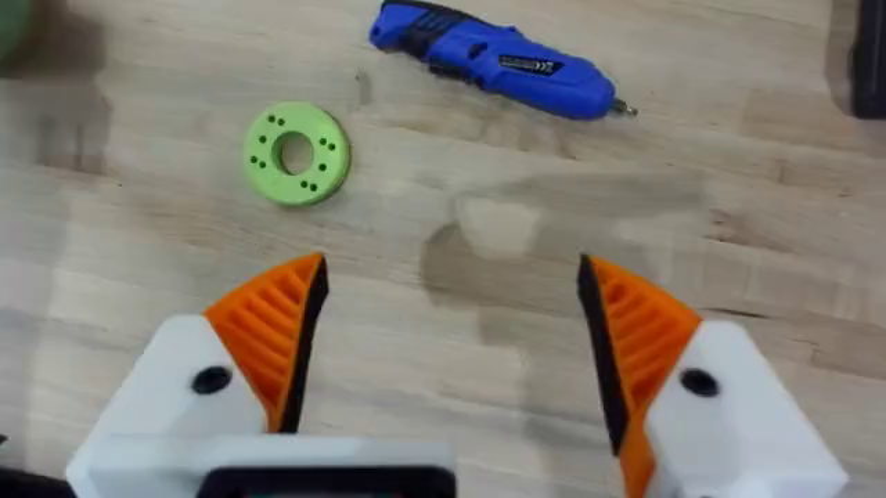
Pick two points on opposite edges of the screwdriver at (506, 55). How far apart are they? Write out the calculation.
True span ~ 5.2 cm
Edges: (494, 93), (515, 30)
Span in pixels = sqrt((515 - 494)**2 + (93 - 30)**2) = 66 px
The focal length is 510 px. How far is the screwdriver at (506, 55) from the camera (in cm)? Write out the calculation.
Depth = focal length * true span / span in pixels = 510 * 5.2 / 66 = 40.2 cm
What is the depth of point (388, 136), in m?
0.449
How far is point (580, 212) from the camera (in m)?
0.443
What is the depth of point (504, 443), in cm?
45.6
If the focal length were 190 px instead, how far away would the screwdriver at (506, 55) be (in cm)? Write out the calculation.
Depth = focal length * true span / span in pixels = 190 * 5.2 / 66 = 15.0 cm
